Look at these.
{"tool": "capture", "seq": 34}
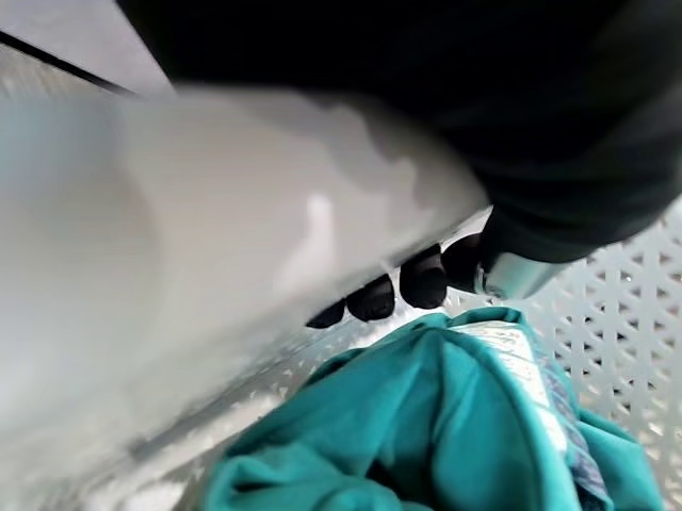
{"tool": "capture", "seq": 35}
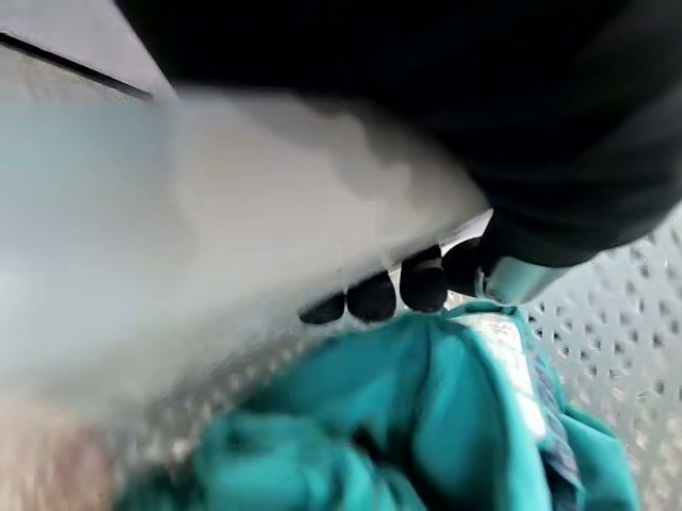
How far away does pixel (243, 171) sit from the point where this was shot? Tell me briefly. About 2.4 inches.
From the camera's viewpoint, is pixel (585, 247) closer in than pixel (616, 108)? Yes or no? No.
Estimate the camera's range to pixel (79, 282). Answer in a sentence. It's 2.0 inches away.
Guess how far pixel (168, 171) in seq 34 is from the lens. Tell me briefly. 2.0 inches, roughly.
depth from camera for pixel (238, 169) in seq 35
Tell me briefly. 2.3 inches or so.
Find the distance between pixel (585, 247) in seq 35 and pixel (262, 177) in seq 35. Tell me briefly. Just about 2.7 inches.
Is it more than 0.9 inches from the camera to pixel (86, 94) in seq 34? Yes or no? Yes.
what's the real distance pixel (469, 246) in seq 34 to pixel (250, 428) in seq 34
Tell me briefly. 4.2 inches or so.
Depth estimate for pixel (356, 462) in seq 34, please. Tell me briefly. 4.2 inches or so.
